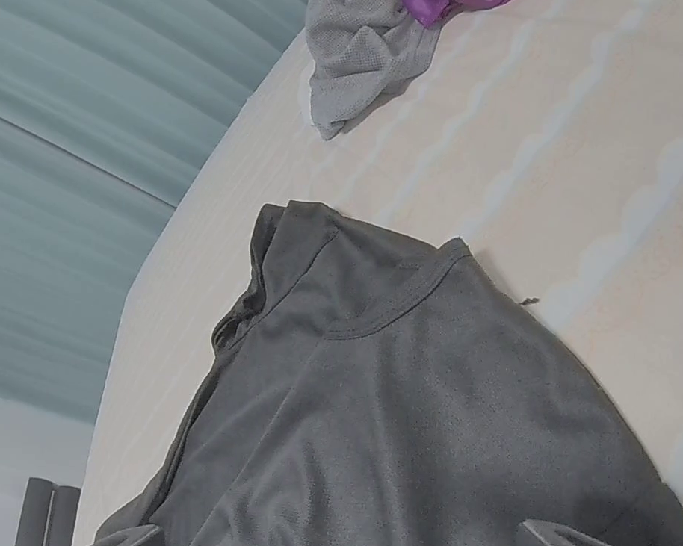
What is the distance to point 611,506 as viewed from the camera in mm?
93

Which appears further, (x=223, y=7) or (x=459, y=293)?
(x=223, y=7)

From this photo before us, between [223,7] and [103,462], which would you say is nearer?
[103,462]

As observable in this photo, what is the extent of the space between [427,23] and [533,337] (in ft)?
1.16

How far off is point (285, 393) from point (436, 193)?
0.550 feet

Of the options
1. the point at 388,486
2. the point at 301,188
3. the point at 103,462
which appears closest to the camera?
the point at 388,486

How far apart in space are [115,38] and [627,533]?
5.729 ft

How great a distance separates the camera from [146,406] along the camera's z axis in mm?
538

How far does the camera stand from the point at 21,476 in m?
1.58

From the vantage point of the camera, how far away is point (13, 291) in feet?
5.13

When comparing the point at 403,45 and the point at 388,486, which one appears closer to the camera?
the point at 388,486

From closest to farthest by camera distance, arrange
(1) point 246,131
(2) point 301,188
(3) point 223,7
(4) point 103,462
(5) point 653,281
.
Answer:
1. (5) point 653,281
2. (2) point 301,188
3. (4) point 103,462
4. (1) point 246,131
5. (3) point 223,7

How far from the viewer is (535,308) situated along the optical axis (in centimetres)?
15.8

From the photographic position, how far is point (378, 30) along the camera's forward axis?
0.37 metres

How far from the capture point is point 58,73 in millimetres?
1208

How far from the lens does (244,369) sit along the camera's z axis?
1.053ft

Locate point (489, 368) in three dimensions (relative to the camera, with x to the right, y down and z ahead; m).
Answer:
(0.062, 0.038, 0.150)

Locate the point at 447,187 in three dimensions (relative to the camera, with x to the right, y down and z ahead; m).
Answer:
(0.066, -0.054, 0.241)

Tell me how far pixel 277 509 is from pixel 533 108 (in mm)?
283

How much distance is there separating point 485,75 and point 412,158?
83 mm

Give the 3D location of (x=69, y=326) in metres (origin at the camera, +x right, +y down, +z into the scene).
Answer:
(-1.432, 0.233, 1.757)

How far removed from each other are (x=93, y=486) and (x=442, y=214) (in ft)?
2.80

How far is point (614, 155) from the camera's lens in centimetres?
16.0
